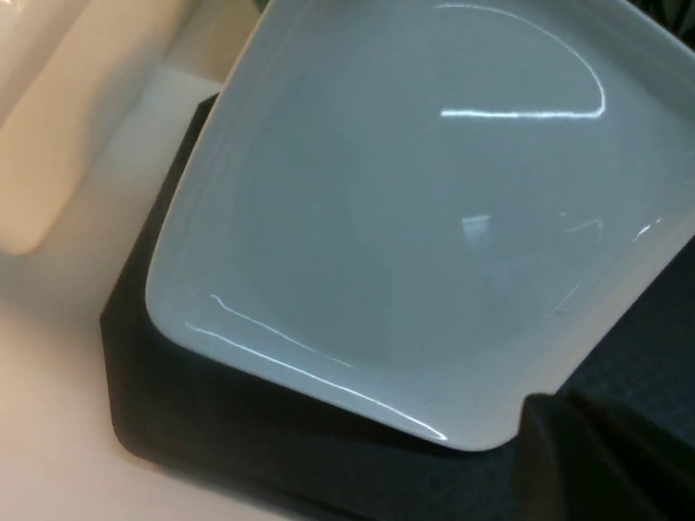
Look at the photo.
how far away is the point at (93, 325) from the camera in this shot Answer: 43.2 cm
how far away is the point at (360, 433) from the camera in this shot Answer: 39.7 cm
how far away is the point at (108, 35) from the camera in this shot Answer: 44.9 cm
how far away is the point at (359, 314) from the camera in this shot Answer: 34.7 cm
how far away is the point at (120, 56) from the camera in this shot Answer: 47.0 cm
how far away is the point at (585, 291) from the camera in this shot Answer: 36.1 cm
